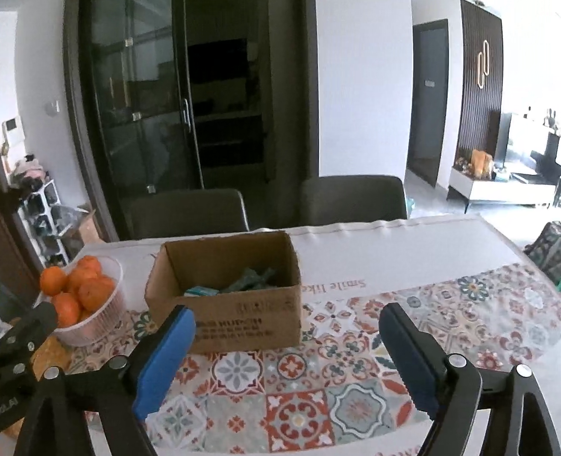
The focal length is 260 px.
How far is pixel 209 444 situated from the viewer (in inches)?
10.83

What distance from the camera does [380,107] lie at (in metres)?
1.362

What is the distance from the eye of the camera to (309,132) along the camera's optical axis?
1439 millimetres

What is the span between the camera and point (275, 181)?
183.1 centimetres

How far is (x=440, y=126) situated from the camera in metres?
2.521

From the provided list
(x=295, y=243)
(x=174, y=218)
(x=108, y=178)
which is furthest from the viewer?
(x=108, y=178)

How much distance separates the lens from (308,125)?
4.796 ft

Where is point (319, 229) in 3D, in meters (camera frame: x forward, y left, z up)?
(0.756, -0.113, -0.005)

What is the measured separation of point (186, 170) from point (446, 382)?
67.78 inches

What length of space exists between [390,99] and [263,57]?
2.668 ft

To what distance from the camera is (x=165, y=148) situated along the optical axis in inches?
59.39

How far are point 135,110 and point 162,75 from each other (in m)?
0.281

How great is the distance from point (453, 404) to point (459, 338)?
0.485m

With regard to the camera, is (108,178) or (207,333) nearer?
(207,333)

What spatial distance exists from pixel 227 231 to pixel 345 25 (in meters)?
1.279

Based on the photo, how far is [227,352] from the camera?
42.2 centimetres

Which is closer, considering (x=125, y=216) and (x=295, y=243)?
(x=295, y=243)

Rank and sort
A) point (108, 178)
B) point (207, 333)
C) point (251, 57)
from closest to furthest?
point (207, 333) → point (108, 178) → point (251, 57)

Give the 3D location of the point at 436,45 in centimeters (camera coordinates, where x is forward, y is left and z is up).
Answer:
(215.9, -182.6, 219.3)

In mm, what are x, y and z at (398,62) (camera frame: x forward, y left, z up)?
(1212, -688, 982)

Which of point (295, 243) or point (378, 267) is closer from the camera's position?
point (378, 267)

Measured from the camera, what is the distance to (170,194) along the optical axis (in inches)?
29.88

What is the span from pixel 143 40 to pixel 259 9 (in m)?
0.726
